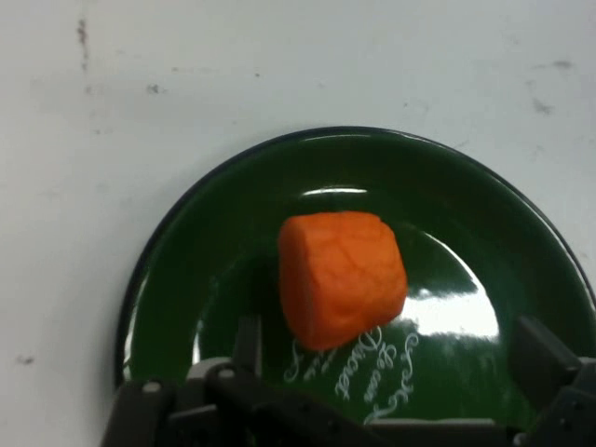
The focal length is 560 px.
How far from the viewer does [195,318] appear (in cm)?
27.0

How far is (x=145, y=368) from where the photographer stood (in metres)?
0.25

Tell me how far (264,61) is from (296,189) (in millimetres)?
91

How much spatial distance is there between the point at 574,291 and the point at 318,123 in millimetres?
164

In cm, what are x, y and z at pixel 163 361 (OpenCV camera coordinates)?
(-6.1, 6.3, 25.5)

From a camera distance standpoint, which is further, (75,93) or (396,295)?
(75,93)

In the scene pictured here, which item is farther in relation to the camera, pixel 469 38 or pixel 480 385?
pixel 469 38

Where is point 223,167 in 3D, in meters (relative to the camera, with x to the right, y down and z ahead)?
(-0.038, -0.028, 0.286)

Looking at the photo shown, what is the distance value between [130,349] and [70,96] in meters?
0.16

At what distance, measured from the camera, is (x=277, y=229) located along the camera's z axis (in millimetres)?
298

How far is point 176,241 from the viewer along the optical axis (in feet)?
0.88

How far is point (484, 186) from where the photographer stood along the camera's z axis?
304mm

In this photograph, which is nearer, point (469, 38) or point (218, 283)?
point (218, 283)

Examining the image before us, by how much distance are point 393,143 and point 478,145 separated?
62 mm

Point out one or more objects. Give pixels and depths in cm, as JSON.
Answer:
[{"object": "plate", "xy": [178, 270], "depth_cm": 26.9}]

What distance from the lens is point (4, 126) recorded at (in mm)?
311

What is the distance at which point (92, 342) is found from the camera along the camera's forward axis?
27.2 centimetres

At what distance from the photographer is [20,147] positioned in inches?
12.09
